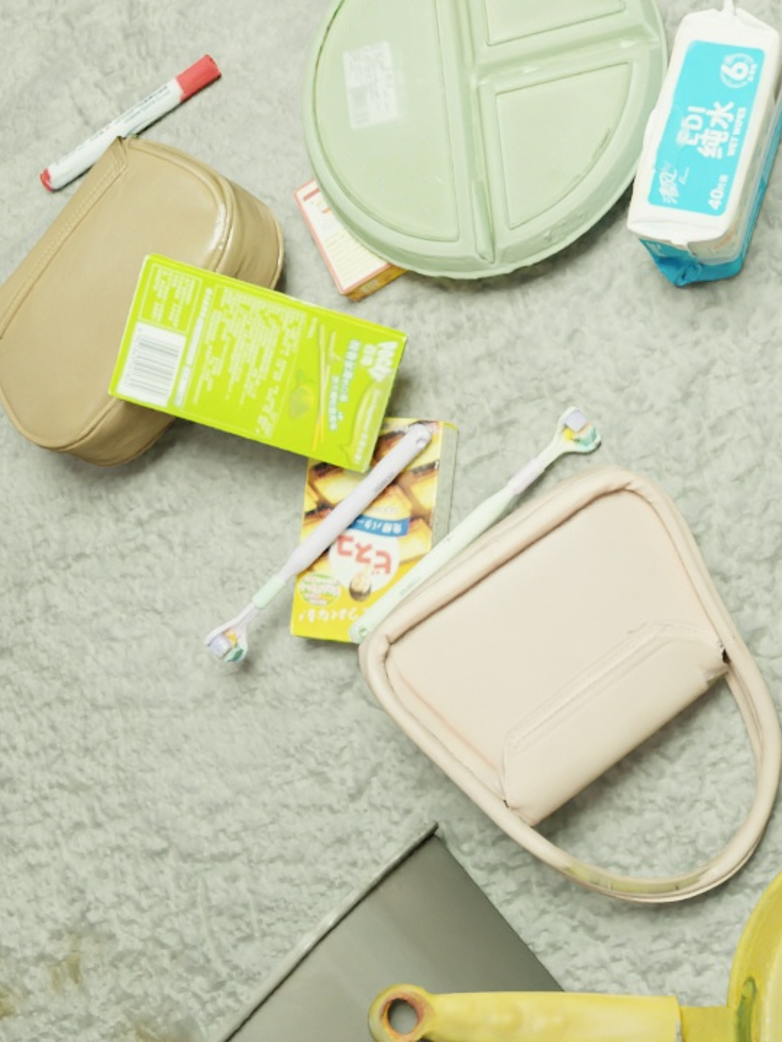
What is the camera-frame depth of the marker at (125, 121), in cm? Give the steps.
Opposite edges: (43, 186), (216, 63)
Actual span parallel to the image plane ≈ 14.3 cm
Span in pixels = √((216 − 43)² + (186 − 63)²) = 212 px
Focal length ≈ 1330 px
Depth = focal length × actual span ÷ span in pixels = 1330 × 14.3 ÷ 212 = 89.7 cm
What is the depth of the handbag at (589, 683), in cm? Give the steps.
Opposite edges: (473, 545), (744, 866)
Actual span parallel to the image plane ≈ 23.2 cm
Span in pixels = √((744 − 473)² + (866 − 545)²) = 420 px
Depth = focal length × actual span ÷ span in pixels = 1330 × 23.2 ÷ 420 = 73.5 cm
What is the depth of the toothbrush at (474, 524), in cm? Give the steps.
Opposite edges: (360, 643), (586, 417)
Actual span parallel to the image plane ≈ 18.7 cm
Span in pixels = √((586 − 360)² + (643 − 417)²) = 320 px
Depth = focal length × actual span ÷ span in pixels = 1330 × 18.7 ÷ 320 = 77.7 cm
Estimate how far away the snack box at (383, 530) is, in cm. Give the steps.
Opposite edges: (454, 425), (292, 634)
Actual span parallel to the image plane ≈ 16.2 cm
Span in pixels = √((454 − 292)² + (634 − 425)²) = 264 px
Depth = focal length × actual span ÷ span in pixels = 1330 × 16.2 ÷ 264 = 81.6 cm
